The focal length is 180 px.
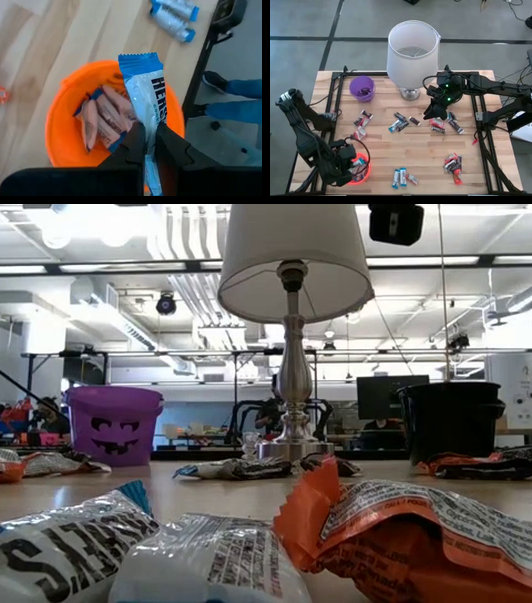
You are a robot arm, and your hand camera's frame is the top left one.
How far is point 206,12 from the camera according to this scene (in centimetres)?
34.0

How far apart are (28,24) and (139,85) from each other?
0.25 meters

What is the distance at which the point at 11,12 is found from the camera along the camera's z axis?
259 mm

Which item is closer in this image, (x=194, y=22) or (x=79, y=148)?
(x=79, y=148)

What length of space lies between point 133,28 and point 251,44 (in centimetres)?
149.0

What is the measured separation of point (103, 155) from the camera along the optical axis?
0.874 feet

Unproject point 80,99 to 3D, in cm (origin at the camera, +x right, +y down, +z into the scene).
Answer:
(-6.9, 0.3, 24.3)

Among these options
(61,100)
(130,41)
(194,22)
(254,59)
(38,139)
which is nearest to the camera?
(61,100)

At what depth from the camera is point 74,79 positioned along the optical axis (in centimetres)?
17.3

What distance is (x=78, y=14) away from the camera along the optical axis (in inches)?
11.11

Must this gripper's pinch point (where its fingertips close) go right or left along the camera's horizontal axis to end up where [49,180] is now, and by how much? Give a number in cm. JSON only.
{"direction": "left", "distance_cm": 2.8}

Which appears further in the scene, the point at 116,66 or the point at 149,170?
the point at 116,66

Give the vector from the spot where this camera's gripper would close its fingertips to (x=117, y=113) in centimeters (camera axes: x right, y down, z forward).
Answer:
(-3.3, 0.4, 16.5)

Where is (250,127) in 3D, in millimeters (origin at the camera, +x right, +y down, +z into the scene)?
(940, 229, 1357)

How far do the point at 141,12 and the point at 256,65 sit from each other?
1.51m

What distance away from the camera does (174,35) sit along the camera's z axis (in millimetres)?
319

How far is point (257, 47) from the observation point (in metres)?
1.42

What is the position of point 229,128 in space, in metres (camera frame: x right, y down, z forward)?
(0.735, 0.228, 1.305)

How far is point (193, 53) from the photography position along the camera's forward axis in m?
0.33

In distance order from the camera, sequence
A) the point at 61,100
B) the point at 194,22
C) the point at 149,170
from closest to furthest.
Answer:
the point at 149,170 < the point at 61,100 < the point at 194,22

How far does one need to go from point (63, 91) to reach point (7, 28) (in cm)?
17.3

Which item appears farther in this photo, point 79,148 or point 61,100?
point 79,148

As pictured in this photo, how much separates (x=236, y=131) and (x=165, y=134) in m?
1.48

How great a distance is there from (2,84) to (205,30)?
35.7cm

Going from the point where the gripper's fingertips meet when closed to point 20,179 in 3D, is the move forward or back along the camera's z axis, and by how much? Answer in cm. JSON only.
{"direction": "back", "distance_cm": 7.3}

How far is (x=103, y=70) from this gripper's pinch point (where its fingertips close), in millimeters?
105

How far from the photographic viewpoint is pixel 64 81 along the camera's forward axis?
0.17 metres
